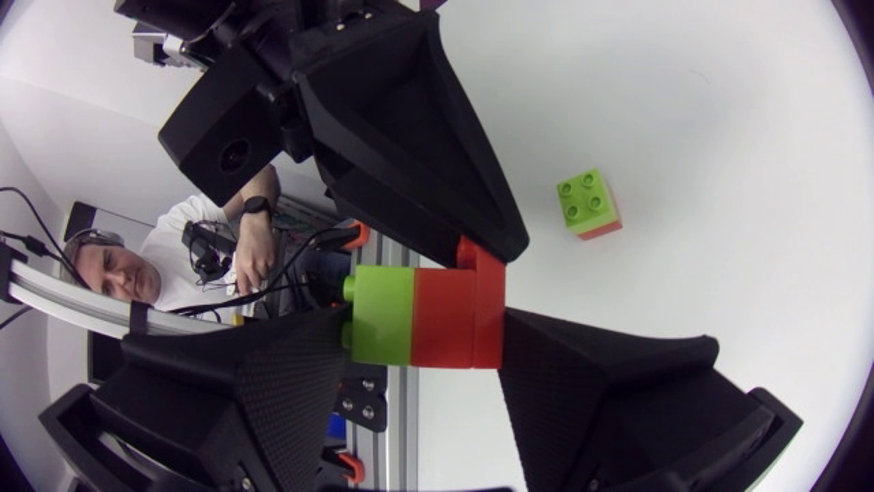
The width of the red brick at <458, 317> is 2.1 centimetres.
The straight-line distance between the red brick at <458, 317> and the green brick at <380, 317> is 2.8 centimetres.
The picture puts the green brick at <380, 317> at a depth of 10.7 centimetres.
